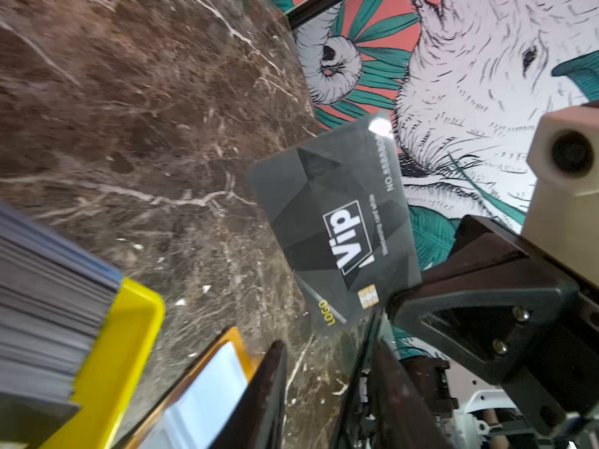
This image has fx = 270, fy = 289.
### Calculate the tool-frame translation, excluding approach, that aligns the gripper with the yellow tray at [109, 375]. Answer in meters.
Left: 0.117 m, down: 0.060 m

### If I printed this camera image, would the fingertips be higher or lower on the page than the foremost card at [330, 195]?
Lower

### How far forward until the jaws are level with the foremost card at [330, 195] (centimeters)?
3.3 cm

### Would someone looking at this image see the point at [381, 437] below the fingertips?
Yes

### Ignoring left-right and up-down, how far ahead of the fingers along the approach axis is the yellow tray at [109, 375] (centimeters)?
3.2 cm

